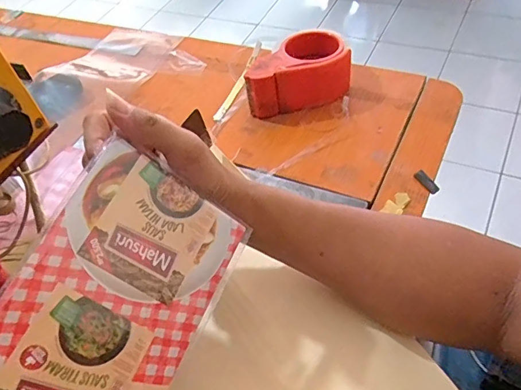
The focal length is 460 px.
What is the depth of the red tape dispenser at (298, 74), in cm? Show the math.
Opposite edges: (244, 74), (350, 74)
Physical size ≈ 13.6 cm
Size in the image = 350 - 244 = 106 px
Distance = focal length * physical size / size in the image = 460 * 13.6 / 106 = 59.0 cm
